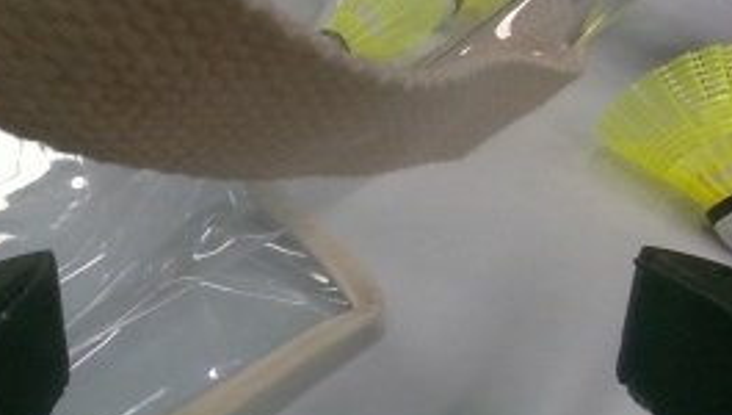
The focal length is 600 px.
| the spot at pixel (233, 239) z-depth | 19.4cm. |
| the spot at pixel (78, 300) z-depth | 16.8cm. |
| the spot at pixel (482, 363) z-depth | 19.1cm. |
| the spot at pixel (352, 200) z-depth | 23.7cm. |
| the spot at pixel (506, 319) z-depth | 20.8cm. |
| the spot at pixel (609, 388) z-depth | 19.7cm. |
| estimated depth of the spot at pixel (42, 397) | 7.8cm. |
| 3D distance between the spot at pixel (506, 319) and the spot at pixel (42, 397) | 16.0cm. |
